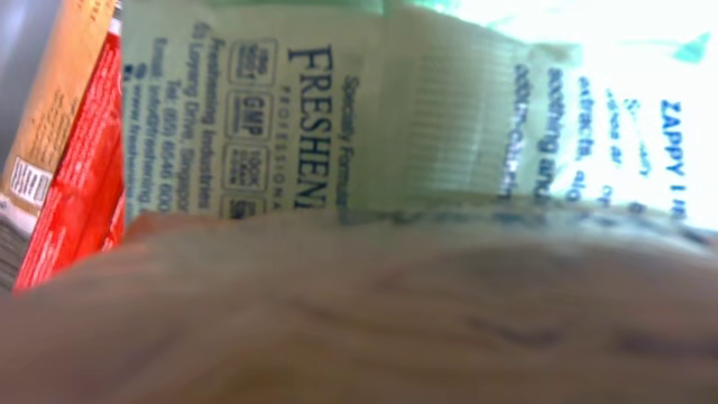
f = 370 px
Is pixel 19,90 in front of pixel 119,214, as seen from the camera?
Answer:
No.
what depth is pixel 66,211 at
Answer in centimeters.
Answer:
It's roughly 10.0 centimeters from the lens.
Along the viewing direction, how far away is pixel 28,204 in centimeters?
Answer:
Pixel 28,204 sits about 10.8 centimeters away.
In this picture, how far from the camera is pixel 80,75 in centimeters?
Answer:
About 10.2 centimeters from the camera.
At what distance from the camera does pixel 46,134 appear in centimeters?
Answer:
Its depth is about 10.7 centimeters.
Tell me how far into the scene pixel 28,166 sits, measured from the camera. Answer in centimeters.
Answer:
Depth: 10.9 centimeters.
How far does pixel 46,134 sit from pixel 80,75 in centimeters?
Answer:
Approximately 2.1 centimeters.
